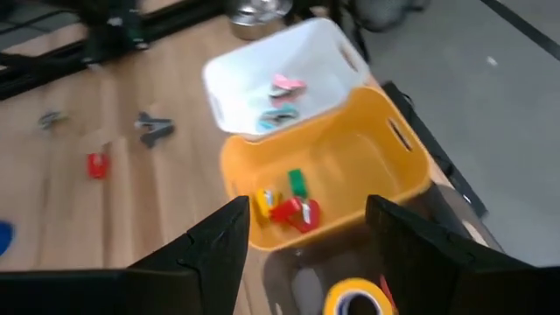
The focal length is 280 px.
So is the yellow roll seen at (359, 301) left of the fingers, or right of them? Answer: Right.
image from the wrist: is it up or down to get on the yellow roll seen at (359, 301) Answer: Down.
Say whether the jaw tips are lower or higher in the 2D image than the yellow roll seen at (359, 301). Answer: Higher.
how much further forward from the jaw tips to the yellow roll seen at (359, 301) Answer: Roughly 4.2 inches.
